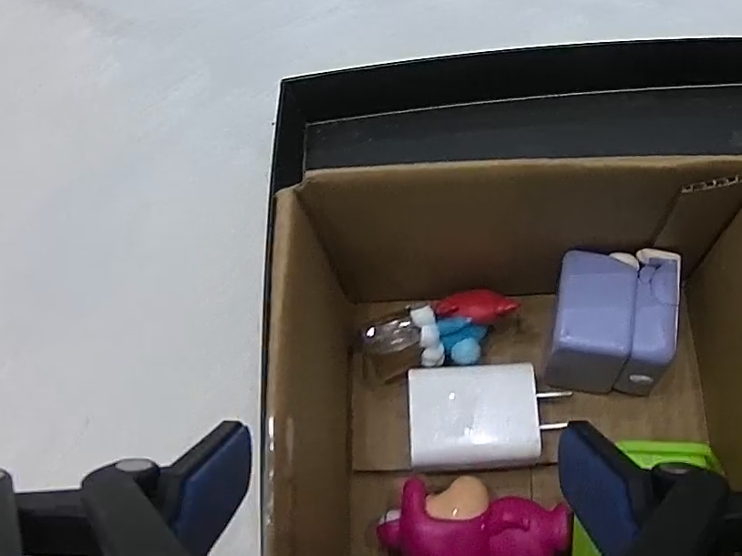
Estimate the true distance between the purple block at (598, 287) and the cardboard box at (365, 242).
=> 8.3 cm
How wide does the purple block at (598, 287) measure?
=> 2.7 cm
